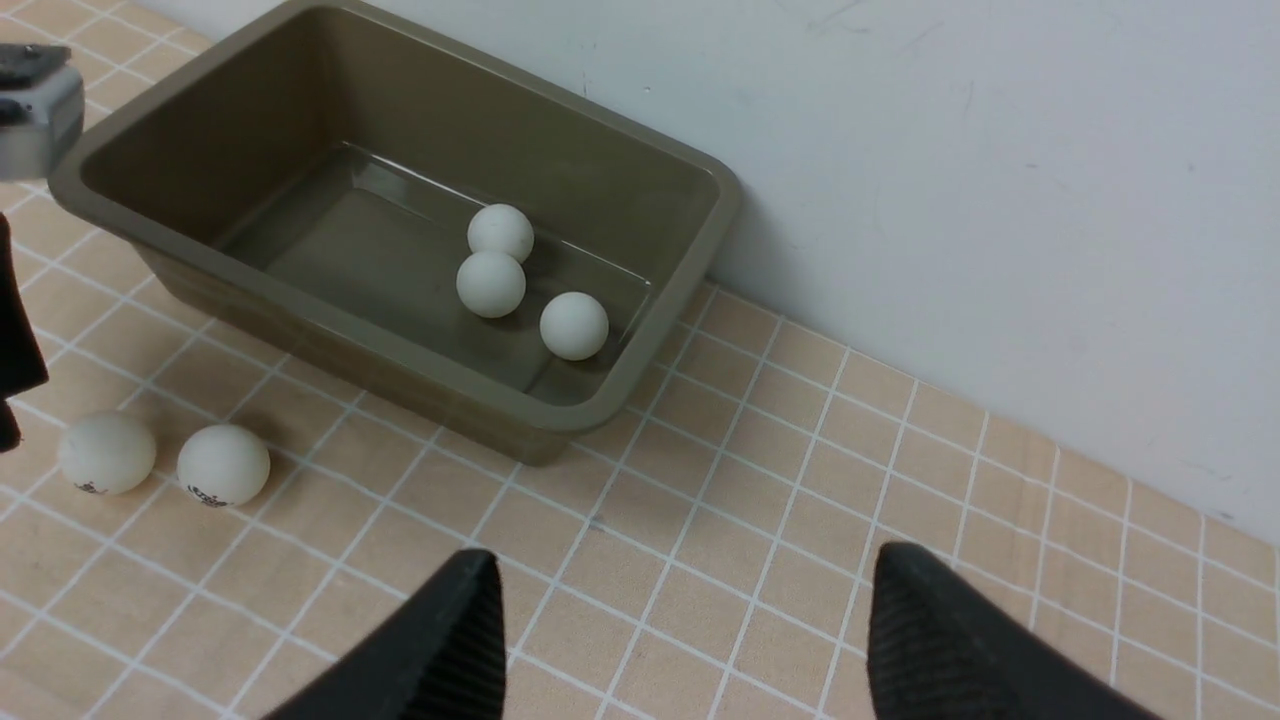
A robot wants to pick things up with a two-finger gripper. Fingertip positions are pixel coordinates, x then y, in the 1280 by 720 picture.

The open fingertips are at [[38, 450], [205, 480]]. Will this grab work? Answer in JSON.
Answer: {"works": false, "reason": "blocked"}

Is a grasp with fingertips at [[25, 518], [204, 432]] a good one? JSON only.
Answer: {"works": true}

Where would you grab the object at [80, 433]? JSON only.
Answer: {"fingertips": [[47, 495], [180, 442]]}

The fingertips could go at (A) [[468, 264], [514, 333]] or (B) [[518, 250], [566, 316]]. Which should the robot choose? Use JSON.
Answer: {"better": "A", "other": "misses"}

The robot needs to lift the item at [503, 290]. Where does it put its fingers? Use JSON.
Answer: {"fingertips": [[472, 331], [531, 281]]}

